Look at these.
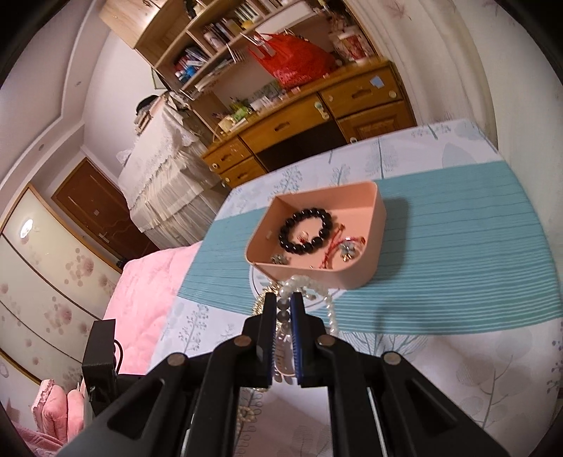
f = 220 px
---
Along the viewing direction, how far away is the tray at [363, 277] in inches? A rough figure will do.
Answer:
I'd estimate 8 in.
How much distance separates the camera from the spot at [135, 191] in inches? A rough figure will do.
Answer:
I'd estimate 70 in.
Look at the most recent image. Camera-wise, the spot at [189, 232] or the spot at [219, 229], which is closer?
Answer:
The spot at [219, 229], I think.
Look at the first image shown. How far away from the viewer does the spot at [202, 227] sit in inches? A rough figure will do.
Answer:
Approximately 65 in.
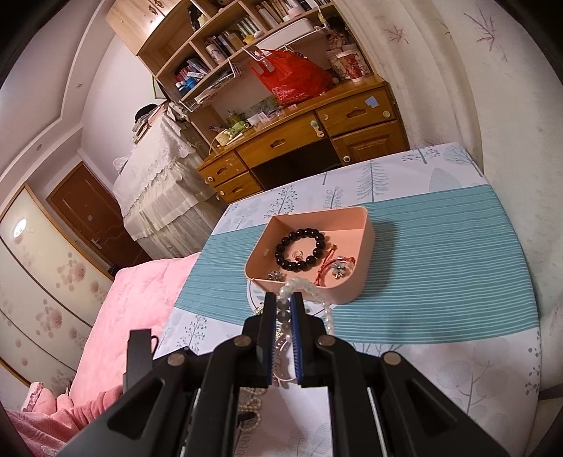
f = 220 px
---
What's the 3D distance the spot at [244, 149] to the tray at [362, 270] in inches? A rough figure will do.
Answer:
41 in or so.
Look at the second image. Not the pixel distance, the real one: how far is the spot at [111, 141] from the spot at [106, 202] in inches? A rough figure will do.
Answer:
Around 49 in.
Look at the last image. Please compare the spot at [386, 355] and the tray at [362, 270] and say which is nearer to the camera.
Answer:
The spot at [386, 355], by the look of it.
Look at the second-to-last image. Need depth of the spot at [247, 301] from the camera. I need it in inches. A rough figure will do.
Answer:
12 in or so.
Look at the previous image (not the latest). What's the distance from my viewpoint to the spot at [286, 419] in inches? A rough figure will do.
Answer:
Depth: 7 in.
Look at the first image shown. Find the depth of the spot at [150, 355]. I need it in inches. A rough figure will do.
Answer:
About 24 in from the camera.
